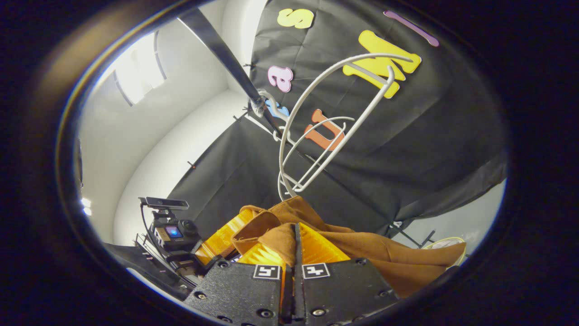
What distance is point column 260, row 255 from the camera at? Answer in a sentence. Point column 260, row 255 sits 86 millimeters from the camera.
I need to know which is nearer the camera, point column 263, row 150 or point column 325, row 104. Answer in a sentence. The nearer to the camera, of point column 263, row 150 and point column 325, row 104, is point column 325, row 104.
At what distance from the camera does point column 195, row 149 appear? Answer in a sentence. The image puts point column 195, row 149 at a depth of 1435 millimeters.
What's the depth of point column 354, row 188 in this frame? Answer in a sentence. Point column 354, row 188 is at a depth of 1029 millimeters.
